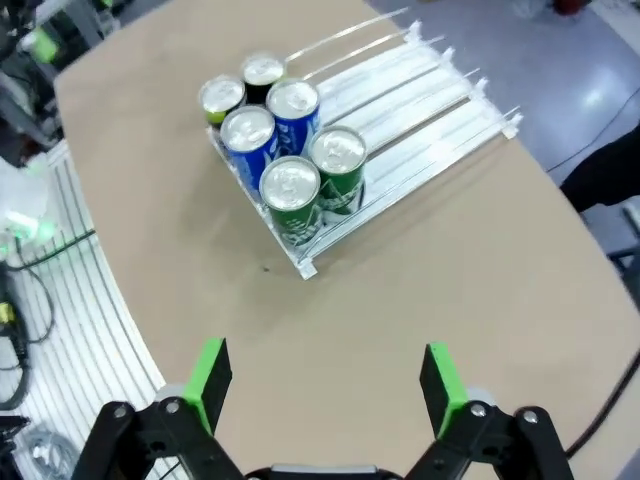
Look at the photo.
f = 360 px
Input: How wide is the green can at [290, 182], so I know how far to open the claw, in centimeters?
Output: The width across the green can at [290, 182] works out to 4.5 centimetres.
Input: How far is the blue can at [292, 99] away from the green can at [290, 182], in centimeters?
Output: Measured in 3D, the distance from the blue can at [292, 99] to the green can at [290, 182] is 9.2 centimetres.
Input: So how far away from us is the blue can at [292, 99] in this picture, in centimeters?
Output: The camera is separated from the blue can at [292, 99] by 33.0 centimetres.
